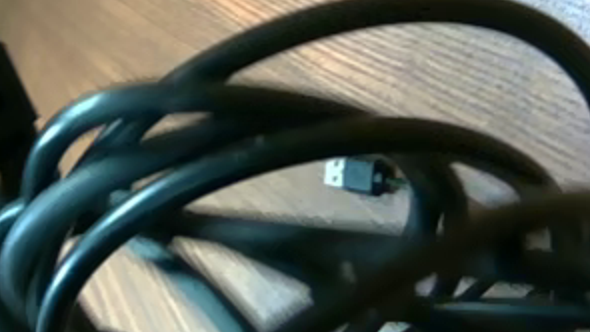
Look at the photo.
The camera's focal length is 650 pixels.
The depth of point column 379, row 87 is 25.6 cm.
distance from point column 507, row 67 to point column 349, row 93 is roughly 6.9 cm
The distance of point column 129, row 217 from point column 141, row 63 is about 36.0 cm.
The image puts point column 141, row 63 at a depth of 42.0 cm.
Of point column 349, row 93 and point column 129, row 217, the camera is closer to point column 129, row 217.
